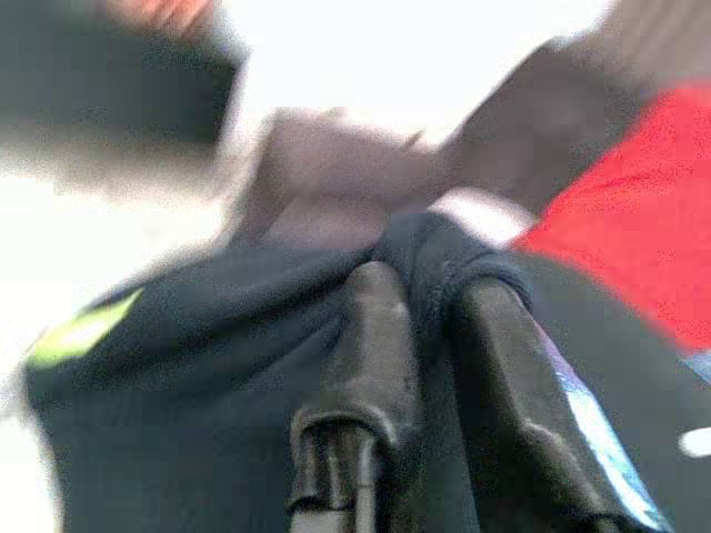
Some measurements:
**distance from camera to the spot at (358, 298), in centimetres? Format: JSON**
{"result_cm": 7.6}

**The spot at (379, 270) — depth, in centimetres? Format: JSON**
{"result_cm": 8.7}

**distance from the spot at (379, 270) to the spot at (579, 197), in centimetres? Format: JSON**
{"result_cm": 87.3}

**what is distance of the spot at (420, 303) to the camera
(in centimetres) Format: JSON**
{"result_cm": 8.2}

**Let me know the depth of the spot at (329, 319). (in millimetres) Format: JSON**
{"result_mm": 113}

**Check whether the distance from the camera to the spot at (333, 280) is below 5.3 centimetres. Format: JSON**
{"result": false}

